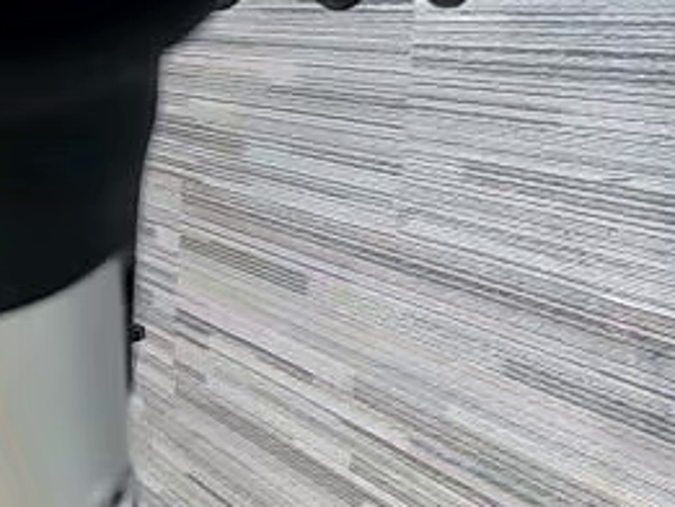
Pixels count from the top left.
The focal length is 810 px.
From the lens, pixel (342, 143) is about 90.5 centimeters away.
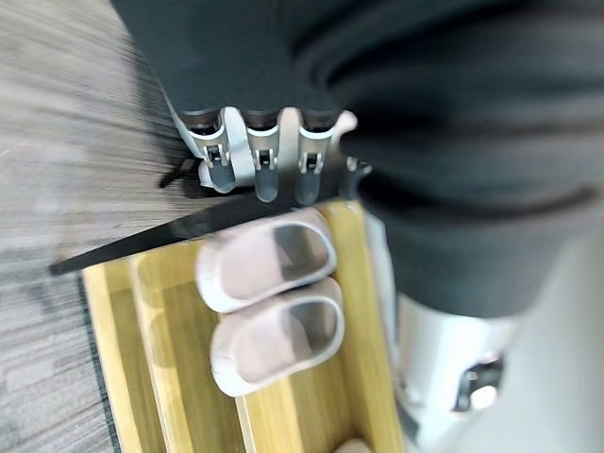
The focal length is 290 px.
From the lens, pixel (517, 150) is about 5.3 centimeters away.
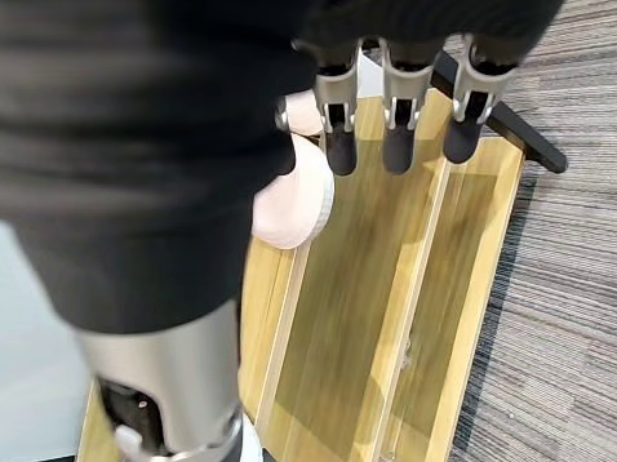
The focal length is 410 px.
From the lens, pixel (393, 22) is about 6.9 centimeters away.
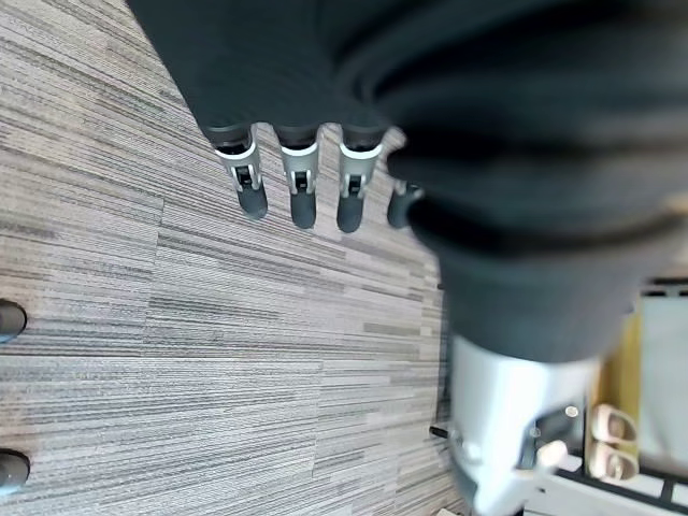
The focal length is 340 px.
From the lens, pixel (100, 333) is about 53.0 centimeters away.
